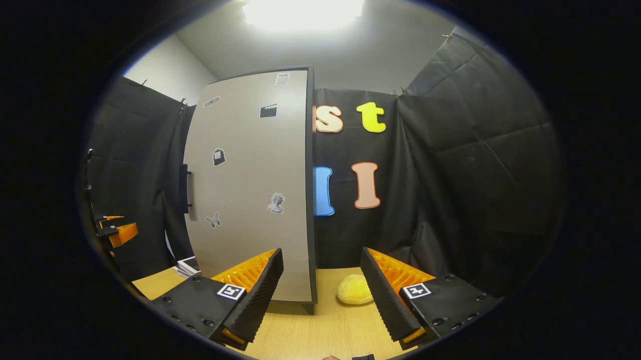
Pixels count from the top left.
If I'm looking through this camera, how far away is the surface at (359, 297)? Roughly 404mm from the viewpoint.
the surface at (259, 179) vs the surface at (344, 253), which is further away Probably the surface at (344, 253).
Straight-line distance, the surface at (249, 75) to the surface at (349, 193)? Approximately 799mm.
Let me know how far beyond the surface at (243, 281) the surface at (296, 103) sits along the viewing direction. Close to 279mm.
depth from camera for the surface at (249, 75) The depth is 348mm.
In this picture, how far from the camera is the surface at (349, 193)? I'd estimate 890mm.
